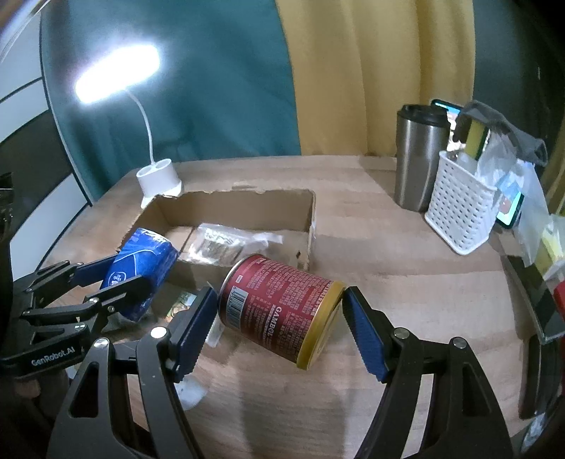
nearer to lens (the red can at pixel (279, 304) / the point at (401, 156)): The red can at pixel (279, 304).
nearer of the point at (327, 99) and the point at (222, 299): The point at (222, 299).
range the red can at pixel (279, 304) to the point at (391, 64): 465 mm.
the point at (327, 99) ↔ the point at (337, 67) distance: 77 mm.
